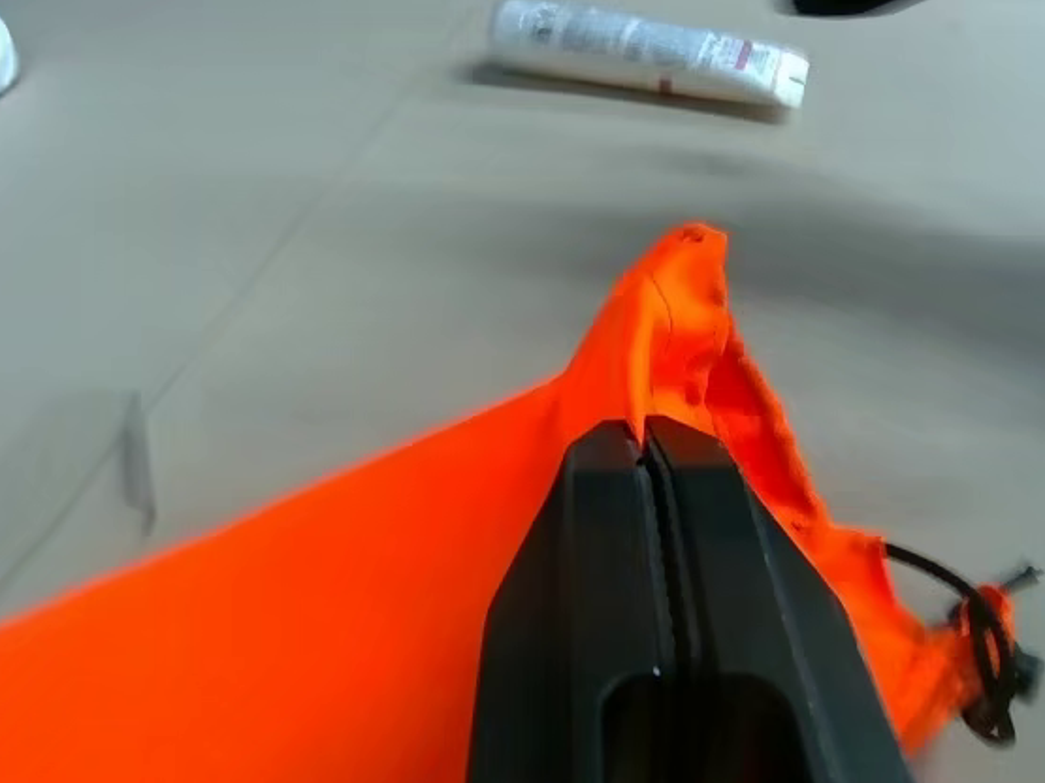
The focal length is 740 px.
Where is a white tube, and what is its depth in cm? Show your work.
Location: (582, 42)
Endpoints: (490, 27), (804, 77)
Size in the image = sqrt((804 - 490)^2 + (77 - 27)^2) = 318 px
Real size: about 15.3 cm
Distance = focal length * real size / size in the image = 740 * 15.3 / 318 = 35.6 cm
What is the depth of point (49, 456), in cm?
19.6
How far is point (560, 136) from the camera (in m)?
0.316
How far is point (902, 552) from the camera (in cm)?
16.0
